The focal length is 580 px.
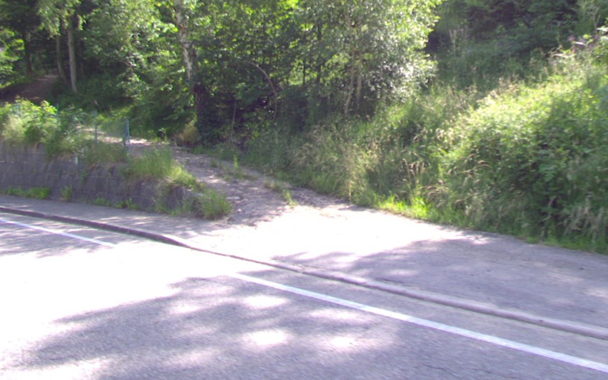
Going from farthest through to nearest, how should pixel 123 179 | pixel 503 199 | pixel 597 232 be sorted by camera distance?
pixel 123 179
pixel 503 199
pixel 597 232

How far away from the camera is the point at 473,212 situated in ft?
30.4

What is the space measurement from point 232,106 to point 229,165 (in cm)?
653

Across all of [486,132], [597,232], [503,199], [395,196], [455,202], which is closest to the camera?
[597,232]

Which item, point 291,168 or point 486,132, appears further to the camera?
point 291,168

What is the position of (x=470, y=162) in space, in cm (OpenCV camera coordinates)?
(316, -49, 1072)

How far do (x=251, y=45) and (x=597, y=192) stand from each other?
42.9ft

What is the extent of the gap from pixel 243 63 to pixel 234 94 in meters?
1.15

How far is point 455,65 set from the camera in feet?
57.0

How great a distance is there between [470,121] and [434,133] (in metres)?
1.57

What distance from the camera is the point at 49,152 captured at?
16.7 meters

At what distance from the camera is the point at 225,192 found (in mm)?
10894

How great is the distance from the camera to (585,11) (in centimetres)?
1627

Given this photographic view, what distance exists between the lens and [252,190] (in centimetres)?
1247

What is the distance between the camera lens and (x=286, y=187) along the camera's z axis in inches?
495

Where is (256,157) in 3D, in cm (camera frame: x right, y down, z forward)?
(-125, -85, 1551)

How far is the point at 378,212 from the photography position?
35.7 ft

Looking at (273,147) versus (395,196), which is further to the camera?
(273,147)

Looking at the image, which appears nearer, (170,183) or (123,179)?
(170,183)

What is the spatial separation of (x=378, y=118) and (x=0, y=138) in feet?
43.0

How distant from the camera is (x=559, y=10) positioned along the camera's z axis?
16.0m

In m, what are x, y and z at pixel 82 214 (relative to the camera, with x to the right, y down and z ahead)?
(-4.55, 0.45, 12.46)

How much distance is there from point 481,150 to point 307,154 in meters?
4.78
